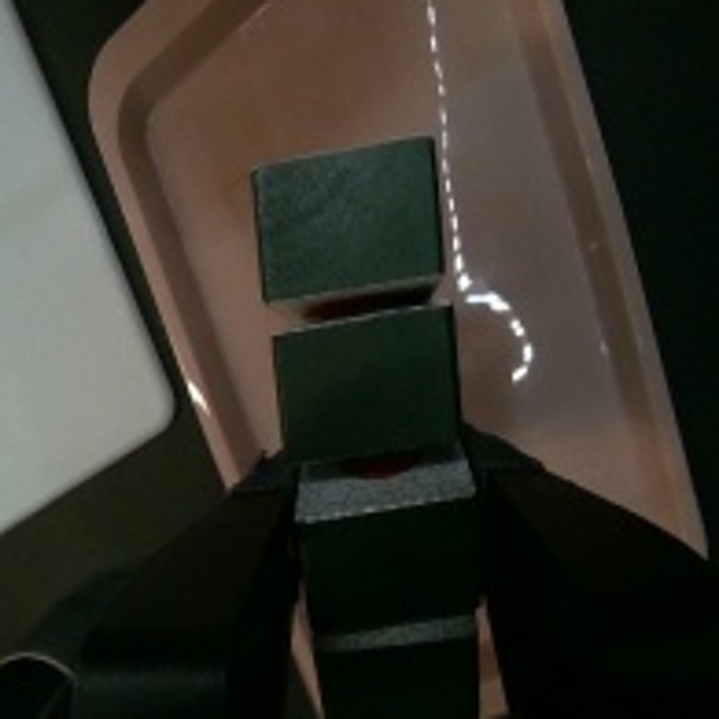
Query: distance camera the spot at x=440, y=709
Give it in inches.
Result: 4.2
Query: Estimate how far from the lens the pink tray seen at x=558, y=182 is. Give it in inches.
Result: 7.8
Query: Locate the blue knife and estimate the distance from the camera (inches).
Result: Blue knife not found
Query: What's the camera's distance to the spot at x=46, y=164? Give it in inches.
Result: 8.2
